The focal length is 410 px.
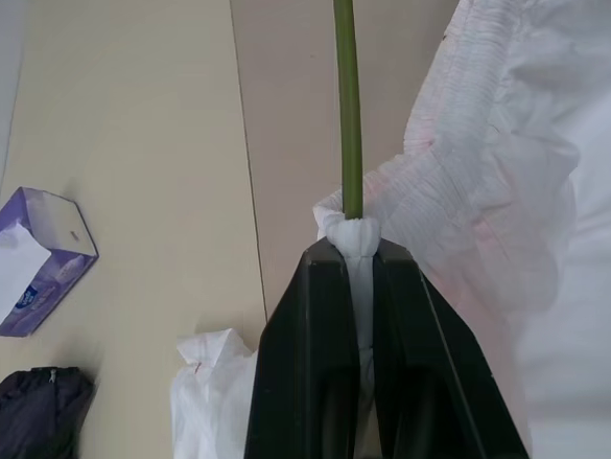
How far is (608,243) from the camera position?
0.194m

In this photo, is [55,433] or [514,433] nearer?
[514,433]

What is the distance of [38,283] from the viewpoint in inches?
16.05

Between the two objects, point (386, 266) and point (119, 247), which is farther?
point (119, 247)

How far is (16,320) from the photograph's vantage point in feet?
1.387

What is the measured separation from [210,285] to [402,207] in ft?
0.832

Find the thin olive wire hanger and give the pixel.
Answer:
[344, 101]

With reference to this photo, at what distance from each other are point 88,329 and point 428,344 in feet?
1.383

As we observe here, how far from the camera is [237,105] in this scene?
0.381 metres

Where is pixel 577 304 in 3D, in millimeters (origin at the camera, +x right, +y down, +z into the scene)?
(133, 37, 199)

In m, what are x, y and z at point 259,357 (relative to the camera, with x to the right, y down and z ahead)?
(-0.007, 0.020, 0.064)

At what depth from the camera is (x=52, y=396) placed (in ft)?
1.172

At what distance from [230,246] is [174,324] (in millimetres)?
82

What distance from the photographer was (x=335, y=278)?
2.84 inches

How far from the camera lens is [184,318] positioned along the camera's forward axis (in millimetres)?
342

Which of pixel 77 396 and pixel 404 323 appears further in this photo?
pixel 77 396

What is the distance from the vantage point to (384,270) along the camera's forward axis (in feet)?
0.242

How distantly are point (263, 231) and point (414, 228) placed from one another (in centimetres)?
21.6
